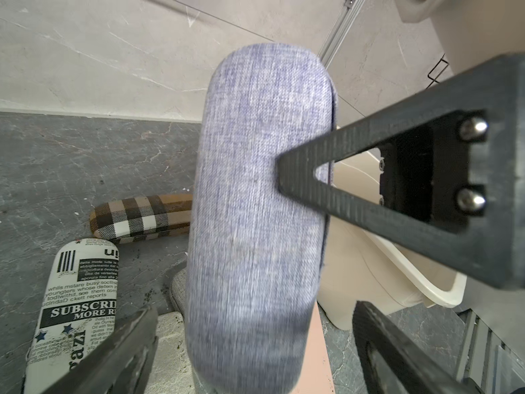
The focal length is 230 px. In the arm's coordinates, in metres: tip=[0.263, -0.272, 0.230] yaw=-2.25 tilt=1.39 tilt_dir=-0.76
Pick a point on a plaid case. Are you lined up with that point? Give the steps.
Plaid case: pixel (135, 219)
Spot straight below the gripper: (257, 320)
Error right in the picture ~ -0.105 m
Error up in the picture ~ 0.175 m
Picture right, in the arm's axes = (cos(yaw), sin(yaw)) = (cos(-2.25), sin(-2.25)) = (-0.628, -0.778)
Picture up, in the arm's axes = (-sin(yaw), cos(yaw)) = (0.778, -0.628)
Move = error right * picture right + error up * picture up = -0.105 * (-0.628, -0.778) + 0.175 * (0.778, -0.628) = (0.202, -0.028) m
New position = tip + move = (0.263, -0.272) + (0.202, -0.028) = (0.465, -0.300) m
Length of the move = sqrt(0.202**2 + (-0.028)**2) = 0.204 m
Lined up (within 0.02 m)? 0.204 >= 0.02, so no
